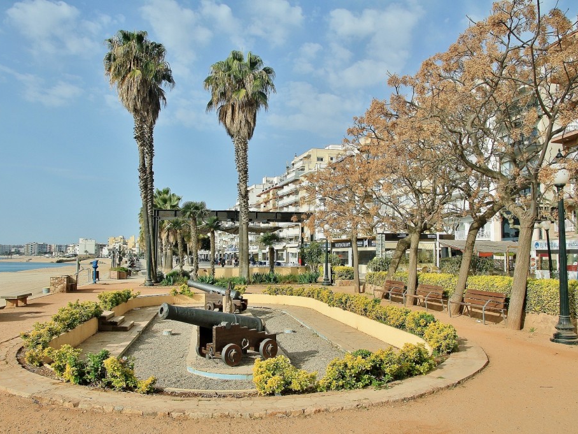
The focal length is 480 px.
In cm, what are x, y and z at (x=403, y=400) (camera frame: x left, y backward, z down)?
(-136, -574, 218)

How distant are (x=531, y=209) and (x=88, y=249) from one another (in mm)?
25884

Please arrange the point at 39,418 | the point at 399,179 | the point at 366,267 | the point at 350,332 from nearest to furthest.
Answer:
the point at 39,418
the point at 350,332
the point at 399,179
the point at 366,267

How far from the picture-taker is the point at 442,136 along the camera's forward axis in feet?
40.6

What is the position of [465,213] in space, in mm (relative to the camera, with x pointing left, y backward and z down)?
(-5794, -15911, -105)

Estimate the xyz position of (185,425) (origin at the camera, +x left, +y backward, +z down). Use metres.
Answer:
(1.07, -4.93, 2.15)

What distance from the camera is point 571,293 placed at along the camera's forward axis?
10360mm

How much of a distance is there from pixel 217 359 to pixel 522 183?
8.03 meters

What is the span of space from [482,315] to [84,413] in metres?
10.2

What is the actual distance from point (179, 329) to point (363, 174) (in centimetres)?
908

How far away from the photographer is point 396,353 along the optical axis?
23.1ft

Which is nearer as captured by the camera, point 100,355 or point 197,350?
point 100,355

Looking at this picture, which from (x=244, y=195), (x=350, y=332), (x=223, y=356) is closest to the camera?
(x=223, y=356)

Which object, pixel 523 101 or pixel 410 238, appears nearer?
pixel 523 101

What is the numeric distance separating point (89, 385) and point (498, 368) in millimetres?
5987

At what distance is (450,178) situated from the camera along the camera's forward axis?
15.1 metres

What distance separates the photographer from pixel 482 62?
10.7 metres

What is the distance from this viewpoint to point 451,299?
14085mm

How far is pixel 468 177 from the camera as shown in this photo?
13718 mm

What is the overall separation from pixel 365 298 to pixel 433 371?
6779 millimetres

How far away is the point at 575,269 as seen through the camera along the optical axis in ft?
71.1

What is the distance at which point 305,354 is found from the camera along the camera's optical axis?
10404 millimetres

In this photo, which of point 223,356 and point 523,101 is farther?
point 523,101
